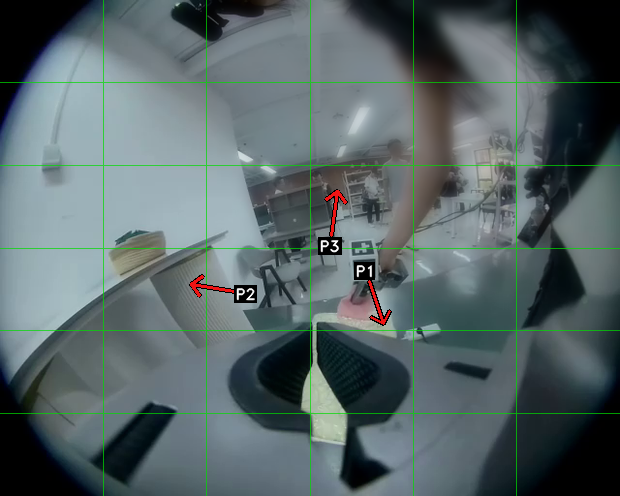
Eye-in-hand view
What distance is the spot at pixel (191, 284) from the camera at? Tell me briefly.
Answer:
I'd say 16.2 in.
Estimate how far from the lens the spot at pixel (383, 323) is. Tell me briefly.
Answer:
15.1 in or so.
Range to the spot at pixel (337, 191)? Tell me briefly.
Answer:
199.8 in.
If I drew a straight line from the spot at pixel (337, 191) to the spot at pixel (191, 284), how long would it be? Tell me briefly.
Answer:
Straight line: 210.3 in.
